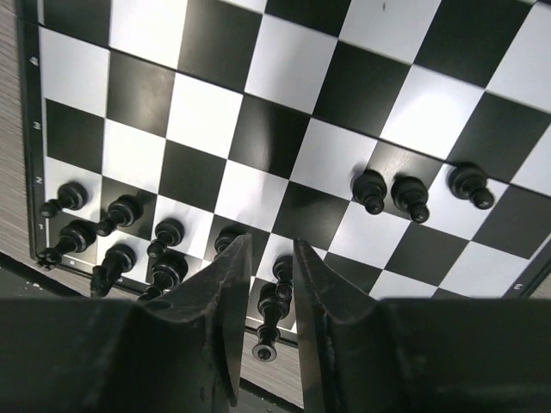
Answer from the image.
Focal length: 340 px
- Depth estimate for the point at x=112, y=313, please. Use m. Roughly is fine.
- ~0.03 metres
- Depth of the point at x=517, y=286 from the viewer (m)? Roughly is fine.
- ~0.17 metres
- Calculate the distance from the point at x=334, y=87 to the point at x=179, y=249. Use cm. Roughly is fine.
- ~12 centimetres
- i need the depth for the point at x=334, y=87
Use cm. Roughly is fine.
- ~14 centimetres
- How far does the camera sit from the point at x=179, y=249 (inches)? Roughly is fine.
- ~8 inches
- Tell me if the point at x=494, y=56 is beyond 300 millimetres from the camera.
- no
